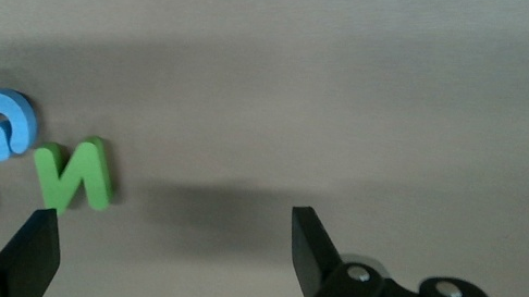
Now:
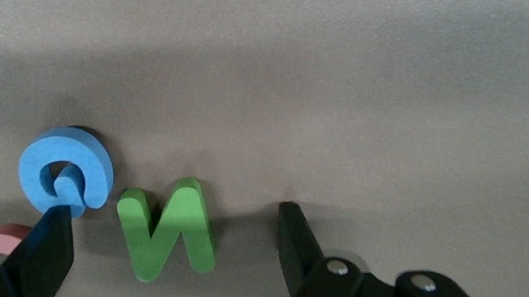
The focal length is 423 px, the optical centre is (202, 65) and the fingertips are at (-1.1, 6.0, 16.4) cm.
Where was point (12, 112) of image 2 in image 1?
out of view
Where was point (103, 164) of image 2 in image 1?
[28, 119]
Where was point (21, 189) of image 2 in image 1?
out of view
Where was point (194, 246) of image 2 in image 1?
[92, 189]
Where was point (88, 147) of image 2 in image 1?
[17, 104]
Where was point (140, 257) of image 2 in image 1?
[51, 194]
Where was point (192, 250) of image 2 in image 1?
[90, 192]
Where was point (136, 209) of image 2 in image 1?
[49, 158]
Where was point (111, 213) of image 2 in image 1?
[30, 159]
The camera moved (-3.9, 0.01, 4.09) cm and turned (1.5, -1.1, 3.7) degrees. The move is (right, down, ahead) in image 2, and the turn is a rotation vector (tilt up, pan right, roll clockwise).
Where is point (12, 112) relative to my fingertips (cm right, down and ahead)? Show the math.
In image 1: out of view, so can't triangulate
Estimated depth ≈ 15.4 cm
Right of the camera = (x - centre x) · depth / focal length = (12 - 202) · 15.4 / 423 = -6.9 cm
Down from the camera = (y - centre y) · depth / focal length = (112 - 65) · 15.4 / 423 = 1.7 cm
Offset = (right, down, depth) - fingertips = (-6.9, 1.7, 15.4) - (-1.1, 6.0, 16.4) = (-5.8, -4.3, -1.0) cm
Between the fingers? no
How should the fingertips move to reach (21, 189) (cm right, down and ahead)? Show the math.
In image 1: out of view, so can't triangulate
Estimated depth ≈ 15.7 cm
Right of the camera = (x - centre x) · depth / focal length = (21 - 202) · 15.7 / 423 = -6.7 cm
Down from the camera = (y - centre y) · depth / focal length = (189 - 65) · 15.7 / 423 = 4.6 cm
Offset = (right, down, depth) - fingertips = (-6.7, 4.6, 15.7) - (-1.1, 6.0, 16.4) = (-5.6, -1.4, -0.7) cm
Between the fingers? no
